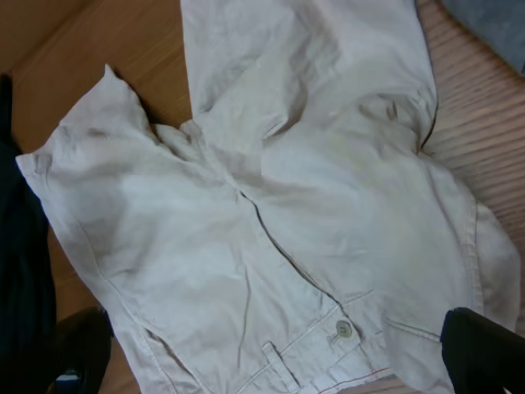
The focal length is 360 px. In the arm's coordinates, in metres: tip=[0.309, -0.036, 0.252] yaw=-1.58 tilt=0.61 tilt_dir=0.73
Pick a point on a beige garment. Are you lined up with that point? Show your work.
Beige garment: pixel (280, 245)
Spot straight below the gripper: (395, 235)
Error right in the image ≈ -0.118 m
Error up in the image ≈ -0.017 m
Image right, in the arm's axes = (cos(yaw), sin(yaw)) = (cos(-1.58), sin(-1.58)) = (-0.009, -1.000)
Image up, in the arm's axes = (-sin(yaw), cos(yaw)) = (1.000, -0.009)
Move = error right × image right + error up × image up = -0.118 × (-0.009, -1.000) + (-0.017) × (1.000, -0.009) = (-0.016, 0.118) m
Goal = tip + move = (0.309, -0.036) + (-0.016, 0.118) = (0.293, 0.082) m
Distance to move = √((-0.016)² + 0.118²) = 0.119 m
Lined up (within 0.02 m)? 0.119 ≥ 0.02, so no
